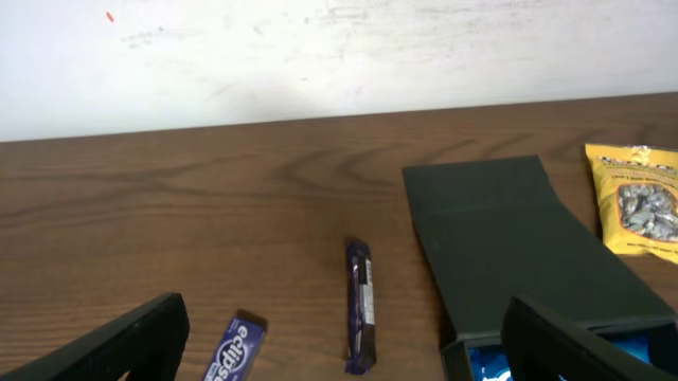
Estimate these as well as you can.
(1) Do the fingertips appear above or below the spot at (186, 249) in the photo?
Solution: below
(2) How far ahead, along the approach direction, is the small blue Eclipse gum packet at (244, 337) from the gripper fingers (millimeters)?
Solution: 187
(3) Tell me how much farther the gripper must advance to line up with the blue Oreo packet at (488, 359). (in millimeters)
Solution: 154
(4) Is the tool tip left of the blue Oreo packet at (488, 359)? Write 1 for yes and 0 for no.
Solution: 1
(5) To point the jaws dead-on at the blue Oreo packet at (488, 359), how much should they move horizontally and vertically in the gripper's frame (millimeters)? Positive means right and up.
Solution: [142, -218]
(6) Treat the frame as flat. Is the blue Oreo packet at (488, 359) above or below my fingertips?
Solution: below
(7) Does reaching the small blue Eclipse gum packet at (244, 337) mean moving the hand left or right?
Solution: left
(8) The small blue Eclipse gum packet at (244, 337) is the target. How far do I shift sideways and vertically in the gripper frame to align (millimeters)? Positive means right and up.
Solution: [-103, -227]
